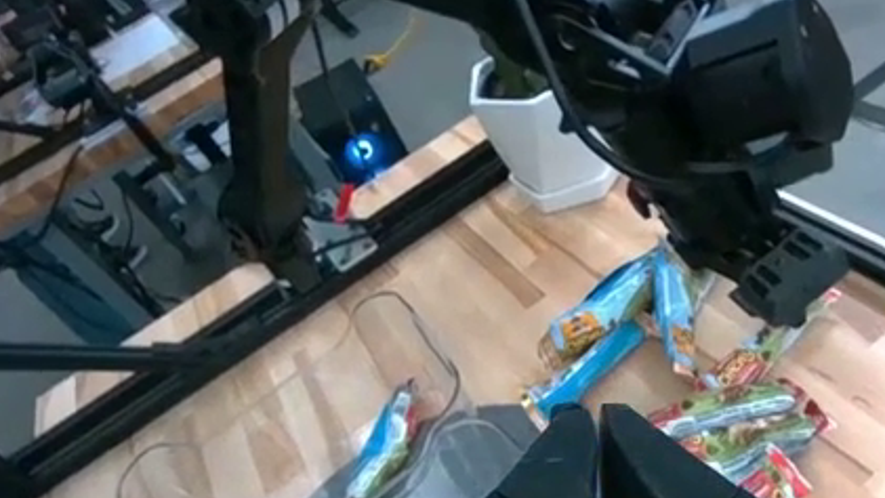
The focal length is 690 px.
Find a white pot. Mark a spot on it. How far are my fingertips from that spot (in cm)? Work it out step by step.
Where the fingertips would meet: at (609, 439), depth ≈ 10.9 cm
White pot: at (562, 177), depth ≈ 69.3 cm
Ahead = object depth − fingertip depth = 69.3 − 10.9 = 58.4 cm
Right of the fingertips ≈ 1.0 cm
Down from the fingertips ≈ -16.5 cm
Total distance = √(ahead² + right² + down²) = √(58.4² + 1.0² + (-16.5)²) = 60.7 cm
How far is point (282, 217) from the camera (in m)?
0.680
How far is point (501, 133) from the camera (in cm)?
67.0
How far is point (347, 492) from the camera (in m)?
0.548
